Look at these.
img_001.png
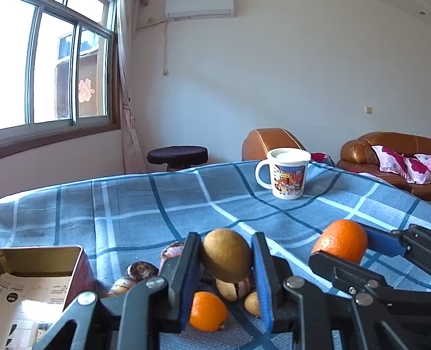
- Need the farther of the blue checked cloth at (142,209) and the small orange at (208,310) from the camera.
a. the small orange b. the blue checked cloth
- b
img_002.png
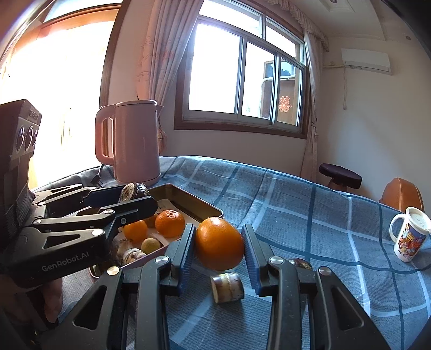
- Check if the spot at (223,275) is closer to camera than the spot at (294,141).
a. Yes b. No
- a
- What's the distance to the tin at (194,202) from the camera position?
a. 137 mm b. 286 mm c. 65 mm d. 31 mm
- b
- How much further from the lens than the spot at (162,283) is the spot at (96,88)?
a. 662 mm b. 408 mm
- a
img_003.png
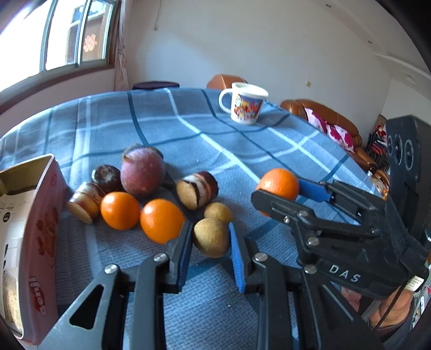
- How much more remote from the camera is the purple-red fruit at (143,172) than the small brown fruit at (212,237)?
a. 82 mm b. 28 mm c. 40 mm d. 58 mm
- c
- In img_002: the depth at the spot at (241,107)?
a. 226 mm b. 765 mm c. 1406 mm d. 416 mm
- c
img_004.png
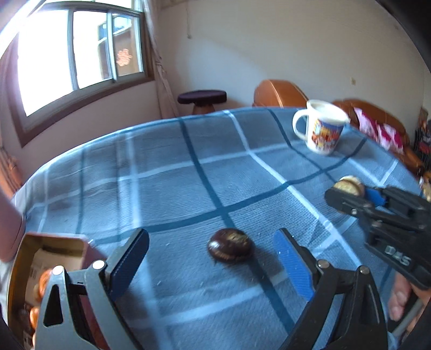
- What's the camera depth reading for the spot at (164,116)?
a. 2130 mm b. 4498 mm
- a
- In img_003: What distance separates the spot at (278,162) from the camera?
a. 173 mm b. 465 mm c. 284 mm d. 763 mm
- c
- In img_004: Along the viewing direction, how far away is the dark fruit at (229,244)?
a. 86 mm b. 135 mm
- b
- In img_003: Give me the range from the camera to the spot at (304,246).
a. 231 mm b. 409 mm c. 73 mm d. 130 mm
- c
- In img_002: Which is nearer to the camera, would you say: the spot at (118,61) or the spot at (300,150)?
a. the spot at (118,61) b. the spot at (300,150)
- a
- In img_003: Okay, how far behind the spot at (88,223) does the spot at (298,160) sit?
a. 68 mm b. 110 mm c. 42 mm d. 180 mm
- d
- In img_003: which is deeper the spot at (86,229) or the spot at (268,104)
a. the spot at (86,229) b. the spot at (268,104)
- b
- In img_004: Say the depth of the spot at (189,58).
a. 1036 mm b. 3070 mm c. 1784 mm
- c
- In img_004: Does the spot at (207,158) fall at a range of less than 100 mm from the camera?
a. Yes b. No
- b
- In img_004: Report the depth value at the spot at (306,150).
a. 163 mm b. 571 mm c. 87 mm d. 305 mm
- d
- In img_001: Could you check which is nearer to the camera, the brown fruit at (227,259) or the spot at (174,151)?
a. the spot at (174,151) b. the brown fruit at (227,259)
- b
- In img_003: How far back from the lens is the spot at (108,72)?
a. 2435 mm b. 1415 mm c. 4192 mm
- b
